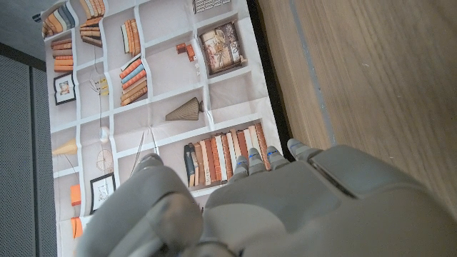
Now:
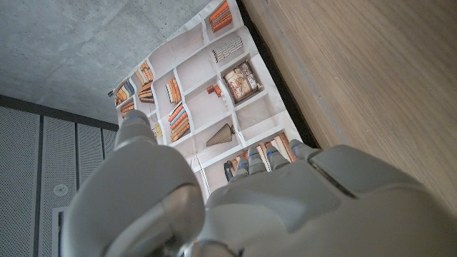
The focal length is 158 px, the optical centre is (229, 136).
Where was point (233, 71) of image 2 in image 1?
[214, 31]
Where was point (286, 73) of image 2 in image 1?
[278, 51]
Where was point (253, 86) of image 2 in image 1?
[235, 58]
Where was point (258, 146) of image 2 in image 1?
[229, 133]
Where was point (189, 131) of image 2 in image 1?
[146, 97]
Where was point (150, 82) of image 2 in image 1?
[99, 17]
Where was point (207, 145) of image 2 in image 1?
[166, 119]
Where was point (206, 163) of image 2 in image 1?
[162, 141]
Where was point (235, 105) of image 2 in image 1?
[209, 76]
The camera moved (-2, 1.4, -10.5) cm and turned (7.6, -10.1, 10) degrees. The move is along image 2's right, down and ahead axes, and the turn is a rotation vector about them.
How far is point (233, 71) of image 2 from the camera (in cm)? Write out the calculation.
Match in image 1: (214, 31)
Lens distortion: small, but non-square pixels can throw off triangulation
Depth ≈ 65.7 cm
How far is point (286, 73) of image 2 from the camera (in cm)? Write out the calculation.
Match in image 1: (278, 51)
Lens distortion: small, but non-square pixels can throw off triangulation
Depth ≈ 52.3 cm
